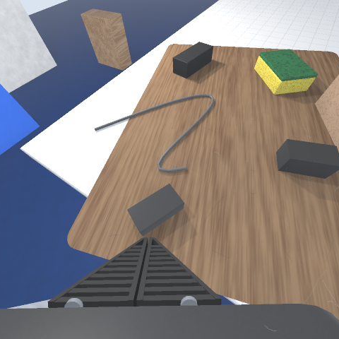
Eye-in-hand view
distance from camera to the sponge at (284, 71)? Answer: The camera is 33.7 cm from the sponge at (284, 71).
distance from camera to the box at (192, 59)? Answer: The camera is 37.7 cm from the box at (192, 59).
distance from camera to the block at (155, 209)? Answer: The camera is 20.9 cm from the block at (155, 209).
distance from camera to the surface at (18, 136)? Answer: The camera is 135.9 cm from the surface at (18, 136).
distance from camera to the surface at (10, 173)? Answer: The camera is 121.0 cm from the surface at (10, 173).
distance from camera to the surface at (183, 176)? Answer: The camera is 25.9 cm from the surface at (183, 176).
